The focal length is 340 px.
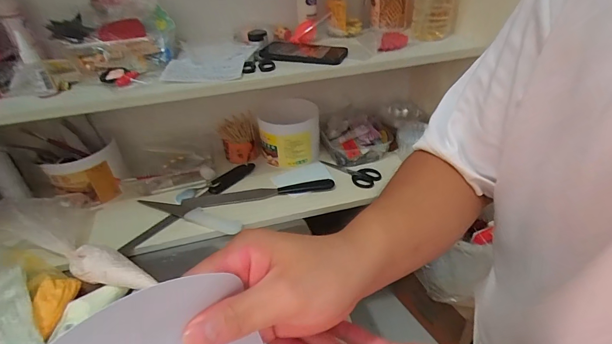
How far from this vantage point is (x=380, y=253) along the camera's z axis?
0.217 m

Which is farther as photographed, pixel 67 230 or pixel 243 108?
pixel 243 108

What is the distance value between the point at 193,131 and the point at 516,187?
680mm

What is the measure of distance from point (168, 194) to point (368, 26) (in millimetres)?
571

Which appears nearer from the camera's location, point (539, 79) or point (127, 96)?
point (539, 79)

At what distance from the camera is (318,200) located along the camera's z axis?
69.9 centimetres

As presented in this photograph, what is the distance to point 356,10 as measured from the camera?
72.2cm

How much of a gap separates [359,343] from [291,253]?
0.325 feet

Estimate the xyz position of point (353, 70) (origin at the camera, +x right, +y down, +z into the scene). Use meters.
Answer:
(0.084, -0.177, 0.594)

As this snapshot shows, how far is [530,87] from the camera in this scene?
0.739ft

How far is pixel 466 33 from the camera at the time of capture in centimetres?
68.8

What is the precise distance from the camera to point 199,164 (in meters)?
0.762

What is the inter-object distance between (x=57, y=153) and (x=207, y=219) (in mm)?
358

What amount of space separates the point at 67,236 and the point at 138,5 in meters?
0.417

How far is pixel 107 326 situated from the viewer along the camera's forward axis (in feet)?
0.469

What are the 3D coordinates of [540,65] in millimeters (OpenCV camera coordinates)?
(149, -67, 214)

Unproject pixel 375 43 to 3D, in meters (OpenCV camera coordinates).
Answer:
(0.138, -0.256, 0.672)

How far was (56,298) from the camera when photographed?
1.683ft

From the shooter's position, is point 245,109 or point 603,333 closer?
point 603,333

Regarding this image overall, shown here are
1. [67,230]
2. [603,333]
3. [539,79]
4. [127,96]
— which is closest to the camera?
[603,333]

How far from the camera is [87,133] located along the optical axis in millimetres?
716

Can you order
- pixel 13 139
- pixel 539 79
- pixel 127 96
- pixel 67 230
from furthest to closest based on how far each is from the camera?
pixel 13 139 > pixel 67 230 > pixel 127 96 > pixel 539 79

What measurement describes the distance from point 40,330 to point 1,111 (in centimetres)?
30.8
